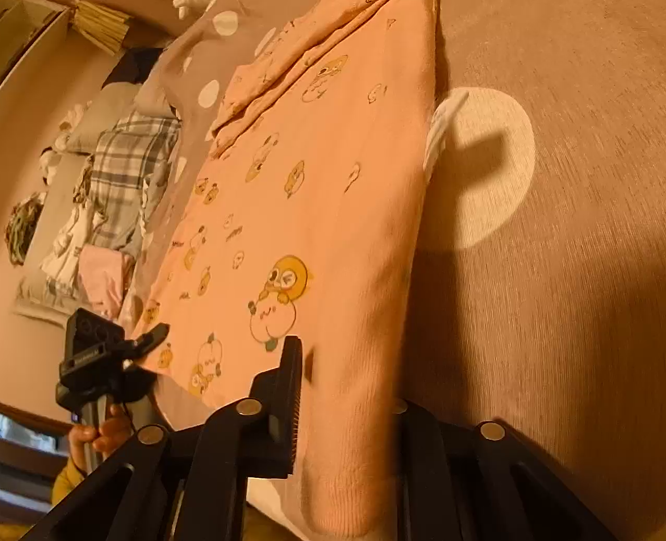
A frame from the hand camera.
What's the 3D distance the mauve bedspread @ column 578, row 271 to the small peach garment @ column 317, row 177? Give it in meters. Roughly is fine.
approx. 0.13 metres
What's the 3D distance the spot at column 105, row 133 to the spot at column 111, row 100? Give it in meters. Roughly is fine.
approx. 0.35 metres
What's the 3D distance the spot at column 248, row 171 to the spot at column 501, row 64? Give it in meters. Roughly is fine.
approx. 0.21 metres
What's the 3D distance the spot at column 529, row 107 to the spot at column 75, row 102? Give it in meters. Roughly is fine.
approx. 2.00 metres
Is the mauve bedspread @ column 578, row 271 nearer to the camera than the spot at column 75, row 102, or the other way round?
the mauve bedspread @ column 578, row 271
